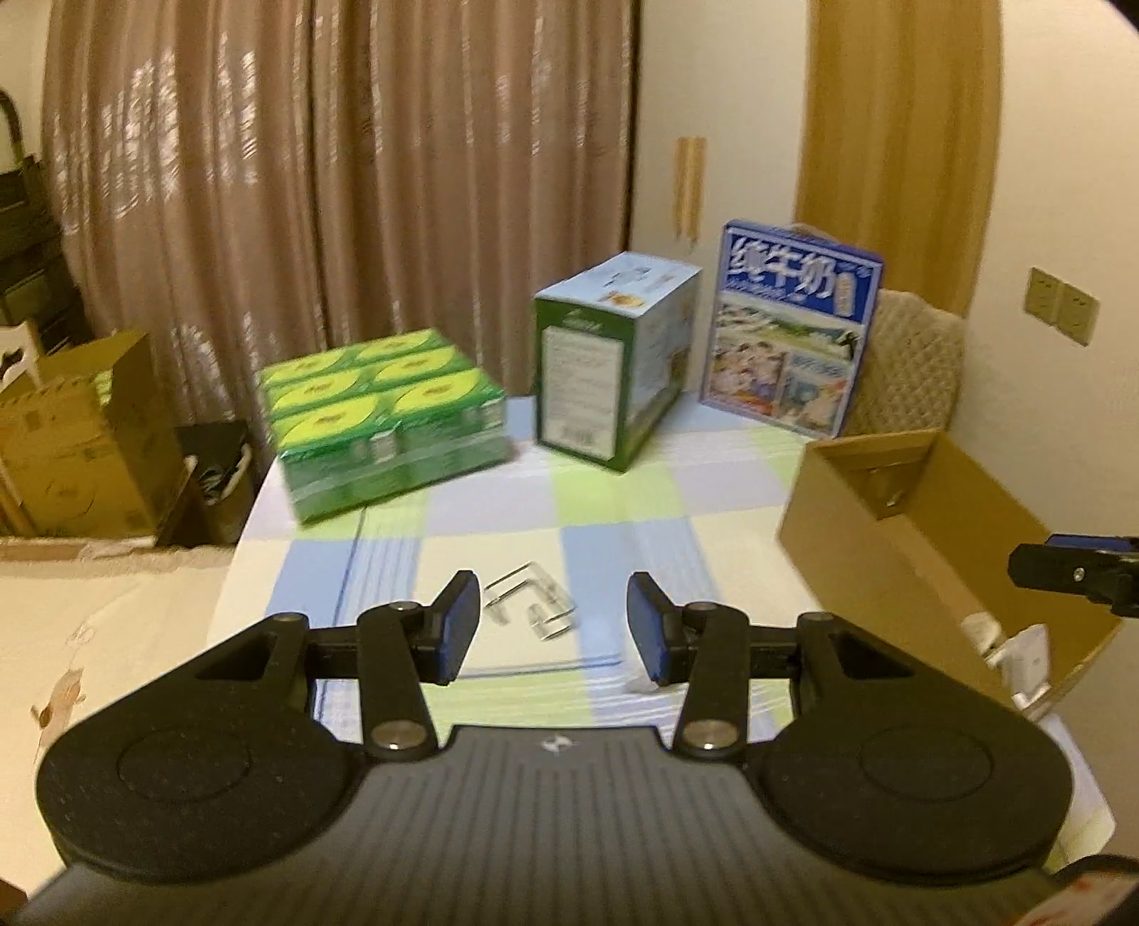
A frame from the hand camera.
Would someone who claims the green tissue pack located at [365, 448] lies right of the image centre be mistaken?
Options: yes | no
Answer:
yes
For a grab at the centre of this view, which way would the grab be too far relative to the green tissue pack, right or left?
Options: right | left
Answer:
right
